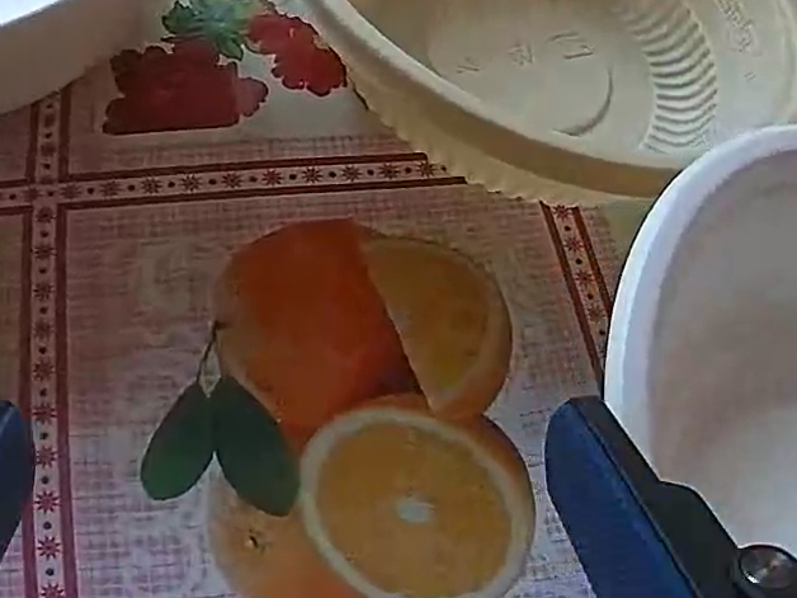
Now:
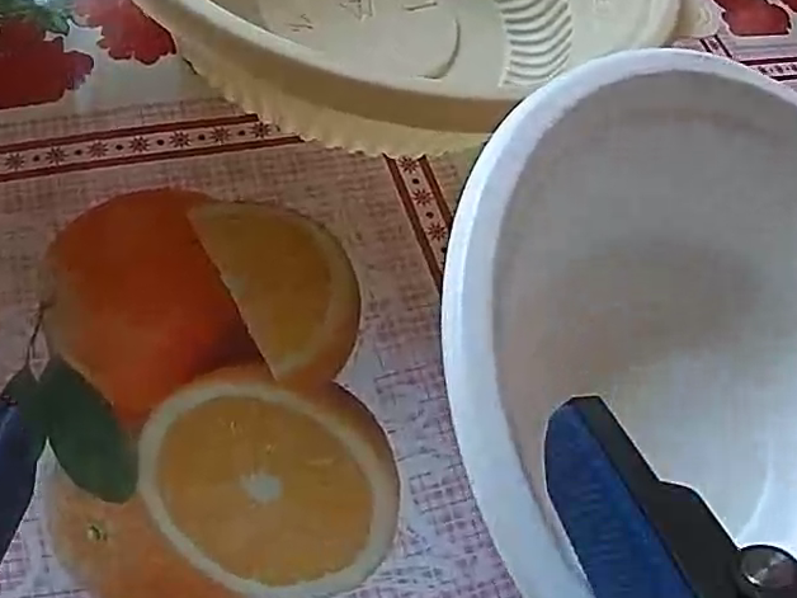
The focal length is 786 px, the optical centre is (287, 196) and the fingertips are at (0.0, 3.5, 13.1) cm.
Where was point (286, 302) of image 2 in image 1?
[444, 337]
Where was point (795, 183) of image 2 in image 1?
out of view
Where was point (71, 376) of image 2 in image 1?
[241, 394]
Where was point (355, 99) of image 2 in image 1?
[519, 148]
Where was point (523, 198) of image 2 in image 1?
[679, 265]
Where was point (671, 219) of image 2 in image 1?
out of view
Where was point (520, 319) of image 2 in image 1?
[669, 376]
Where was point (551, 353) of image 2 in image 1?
[691, 408]
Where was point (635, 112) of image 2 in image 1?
[782, 186]
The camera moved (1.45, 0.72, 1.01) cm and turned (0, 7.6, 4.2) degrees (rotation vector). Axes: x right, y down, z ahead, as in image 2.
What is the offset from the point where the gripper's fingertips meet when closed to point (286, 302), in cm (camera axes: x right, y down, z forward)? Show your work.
In image 1: (444, 337)
Lens distortion: too large to triangulate
Estimated depth ≈ 15.9 cm
Right of the camera = (x - centre x) * depth / focal length = (286 - 287) * 15.9 / 786 = 0.0 cm
Down from the camera = (y - centre y) * depth / focal length = (302 - 196) * 15.9 / 786 = 2.1 cm
From the fingertips = (right, down, depth) - fingertips = (0.0, 2.1, 15.9) - (0.0, 3.5, 13.1) = (0.0, -1.4, 2.8) cm
If I closed now, would that point be between the fingertips? no
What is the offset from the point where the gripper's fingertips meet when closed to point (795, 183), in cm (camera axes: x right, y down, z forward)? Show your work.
In image 1: out of view, so can't triangulate
Estimated depth ≈ 14.6 cm
Right of the camera ≈ 11.1 cm
Down from the camera ≈ -0.3 cm
From the fingertips = (right, down, depth) - fingertips = (11.1, -0.3, 14.6) - (0.0, 3.5, 13.1) = (11.1, -3.8, 1.5) cm
If I closed now, would that point be between the fingertips? no
